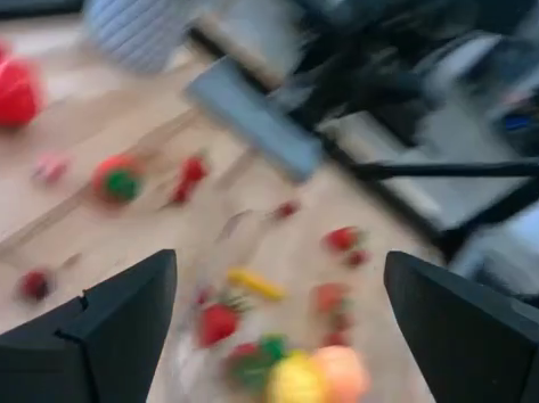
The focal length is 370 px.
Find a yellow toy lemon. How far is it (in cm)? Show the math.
Location: (297, 386)
Edges: (270, 377), (323, 377)
Size in pixels = 323 - 270 = 53 px
Actual size ~ 4.7 cm
Distance = focal length * actual size / size in pixels = 370 * 4.7 / 53 = 32.8 cm
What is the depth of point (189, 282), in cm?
35.9
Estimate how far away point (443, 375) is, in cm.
8.1
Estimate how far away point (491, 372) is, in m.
0.07
